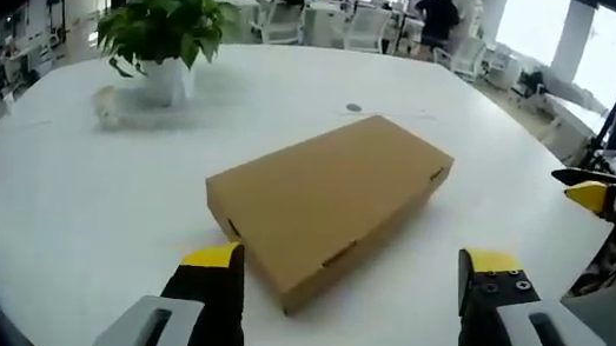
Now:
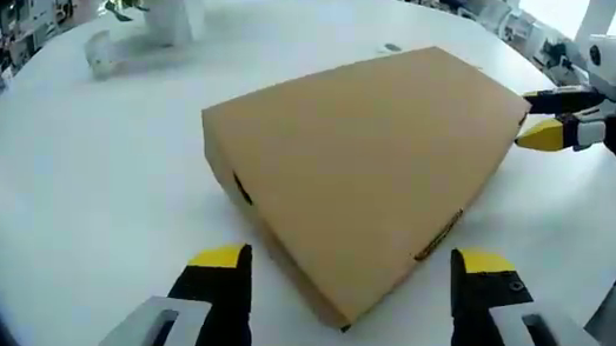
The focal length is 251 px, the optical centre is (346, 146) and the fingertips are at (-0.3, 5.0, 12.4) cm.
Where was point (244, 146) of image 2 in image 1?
[235, 204]
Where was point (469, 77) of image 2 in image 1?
[403, 142]
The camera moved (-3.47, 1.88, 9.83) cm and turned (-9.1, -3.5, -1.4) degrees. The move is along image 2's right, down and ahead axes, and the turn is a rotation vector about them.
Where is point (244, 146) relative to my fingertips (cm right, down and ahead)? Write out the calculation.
Same point in image 1: (235, 204)
Lens distortion: too large to triangulate
Depth by eye ≈ 13.5 cm
Right of the camera ≈ -5.8 cm
Down from the camera ≈ 0.0 cm
Offset = (right, down, depth) - fingertips = (-5.8, 0.0, 13.5) - (-0.3, 5.0, 12.4) = (-5.5, -5.0, 1.1) cm
Between the fingers? no
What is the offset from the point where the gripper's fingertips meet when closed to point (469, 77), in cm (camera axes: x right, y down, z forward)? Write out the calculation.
Same point in image 1: (403, 142)
Lens distortion: too large to triangulate
Depth by eye ≈ 24.5 cm
Right of the camera ≈ 13.5 cm
Down from the camera ≈ -7.6 cm
Offset = (right, down, depth) - fingertips = (13.5, -7.6, 24.5) - (-0.3, 5.0, 12.4) = (13.8, -12.6, 12.1) cm
Between the fingers? no
